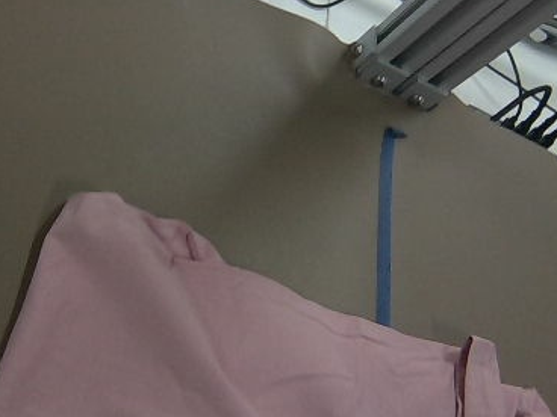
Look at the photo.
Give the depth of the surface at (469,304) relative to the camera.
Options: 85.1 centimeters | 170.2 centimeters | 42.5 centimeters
42.5 centimeters
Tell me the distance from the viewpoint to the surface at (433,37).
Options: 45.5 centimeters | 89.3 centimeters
45.5 centimeters
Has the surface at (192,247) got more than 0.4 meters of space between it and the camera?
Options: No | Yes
No
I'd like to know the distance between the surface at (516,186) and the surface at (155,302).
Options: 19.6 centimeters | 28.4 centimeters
28.4 centimeters
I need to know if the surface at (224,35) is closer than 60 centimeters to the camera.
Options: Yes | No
Yes
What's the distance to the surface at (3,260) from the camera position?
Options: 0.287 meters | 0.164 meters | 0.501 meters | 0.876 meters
0.287 meters
